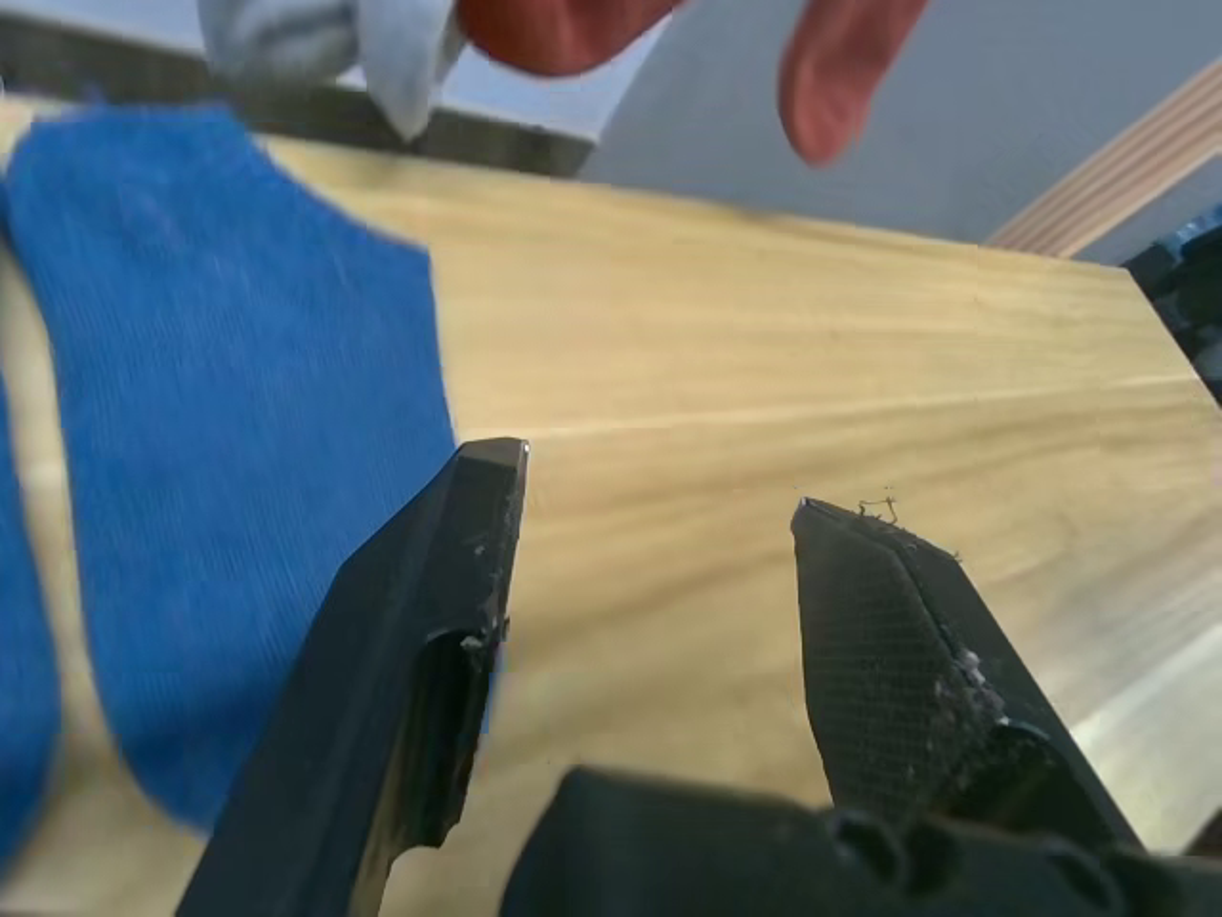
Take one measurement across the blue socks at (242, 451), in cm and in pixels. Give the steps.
Actual size ≈ 8.7 cm
Endpoints: (72, 483), (447, 413)
Apparent size = √((447 − 72)² + (483 − 413)²) = 381 px
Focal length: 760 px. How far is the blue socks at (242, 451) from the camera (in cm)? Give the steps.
Distance from the camera = focal length × actual size / apparent size = 760 × 8.7 / 381 = 17.4 cm
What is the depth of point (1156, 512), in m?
0.405
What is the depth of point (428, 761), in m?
0.068
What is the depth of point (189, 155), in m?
0.191
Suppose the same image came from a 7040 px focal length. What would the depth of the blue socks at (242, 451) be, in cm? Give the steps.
Distance from the camera = focal length × actual size / apparent size = 7040 × 8.7 / 381 = 160.8 cm
